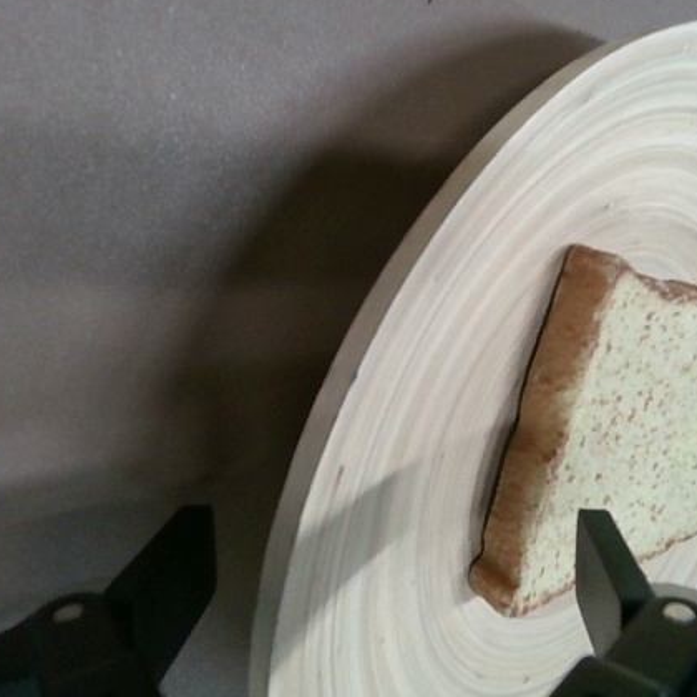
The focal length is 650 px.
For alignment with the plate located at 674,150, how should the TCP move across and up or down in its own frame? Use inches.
3.4 inches to the right, 4.2 inches up.
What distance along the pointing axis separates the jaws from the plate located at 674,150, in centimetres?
4.9 centimetres.
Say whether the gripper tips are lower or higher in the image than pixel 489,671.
Higher.
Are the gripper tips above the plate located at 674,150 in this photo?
No.
